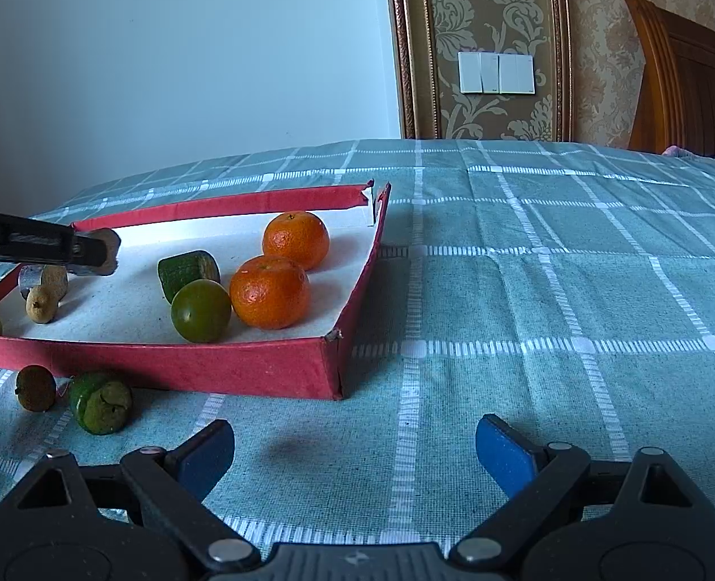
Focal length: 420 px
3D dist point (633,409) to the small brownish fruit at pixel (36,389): 30.2 cm
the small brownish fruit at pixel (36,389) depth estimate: 18.0 cm
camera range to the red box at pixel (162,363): 18.0 cm
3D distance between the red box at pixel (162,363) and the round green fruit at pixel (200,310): 4.2 cm
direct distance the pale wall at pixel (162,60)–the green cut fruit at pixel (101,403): 84.4 cm
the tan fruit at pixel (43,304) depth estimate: 25.6 cm
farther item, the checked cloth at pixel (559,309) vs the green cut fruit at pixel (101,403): the checked cloth
